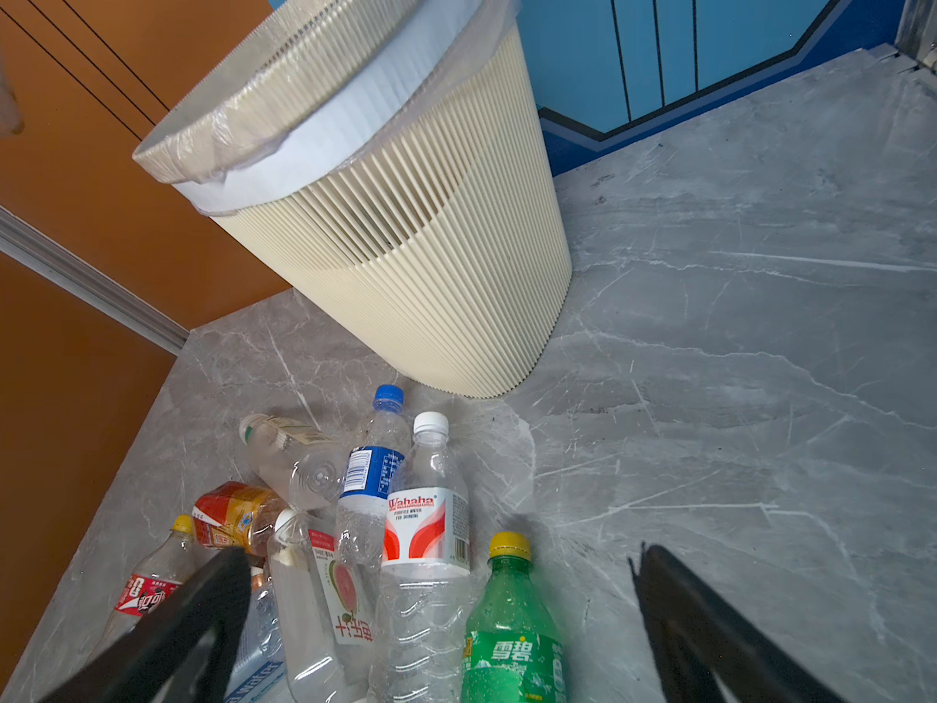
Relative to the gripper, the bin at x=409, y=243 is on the left.
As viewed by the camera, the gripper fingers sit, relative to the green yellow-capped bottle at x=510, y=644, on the left.
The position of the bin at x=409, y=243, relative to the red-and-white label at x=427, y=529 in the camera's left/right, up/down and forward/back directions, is 9 millimeters to the left, 183 millimeters up and 46 millimeters back.
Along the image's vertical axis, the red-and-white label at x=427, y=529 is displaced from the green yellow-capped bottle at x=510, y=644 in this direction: up.
